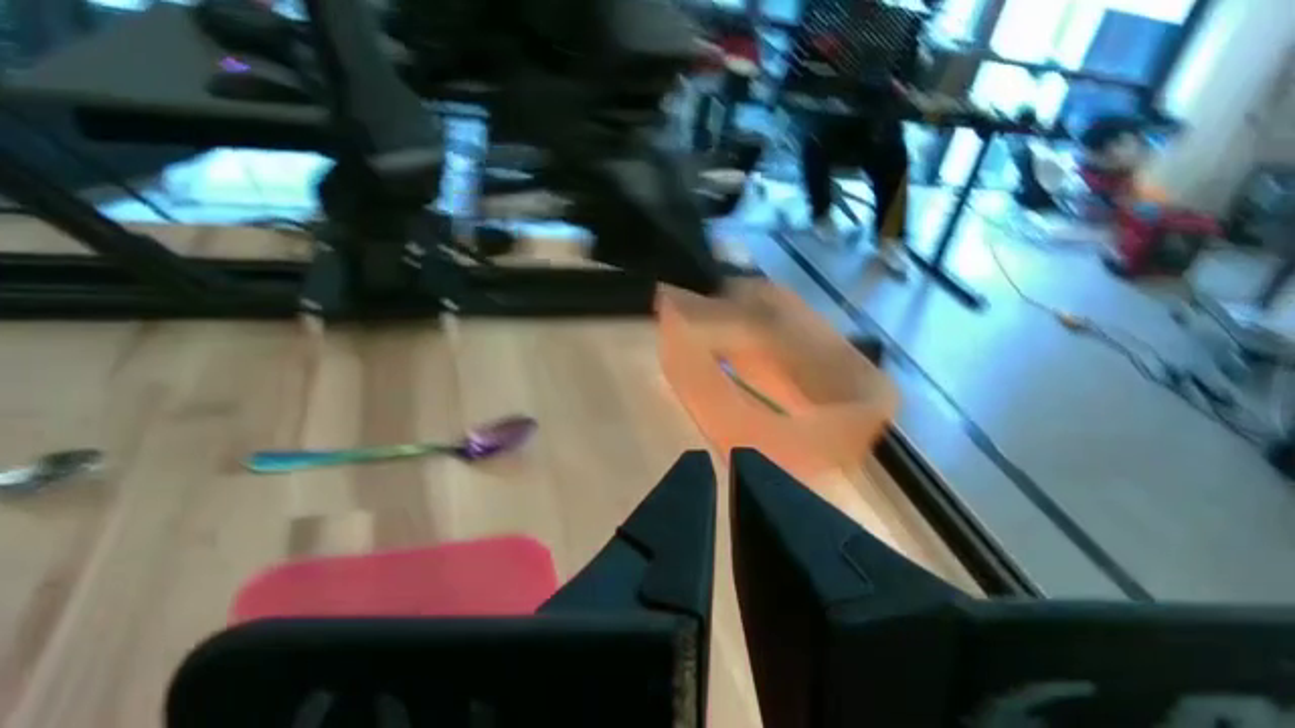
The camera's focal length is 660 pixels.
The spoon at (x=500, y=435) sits 44.2 cm from the camera.
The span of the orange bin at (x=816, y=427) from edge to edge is 21.0 cm.
